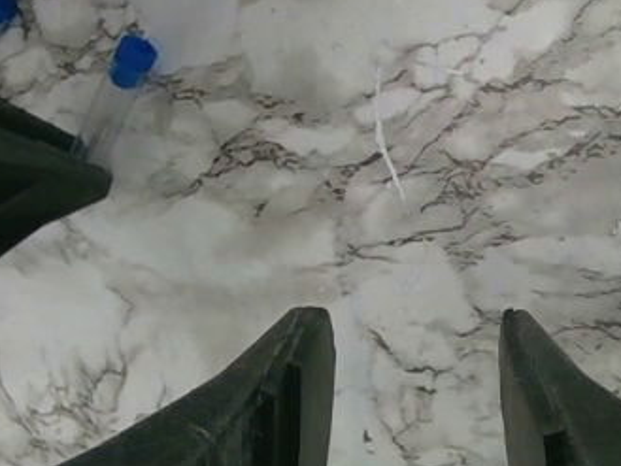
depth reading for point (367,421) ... 27.0 centimeters
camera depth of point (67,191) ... 31.5 centimeters
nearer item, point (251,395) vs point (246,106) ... point (251,395)
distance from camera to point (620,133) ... 20.2 centimeters
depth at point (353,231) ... 26.3 centimeters
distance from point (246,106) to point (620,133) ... 13.2 centimeters
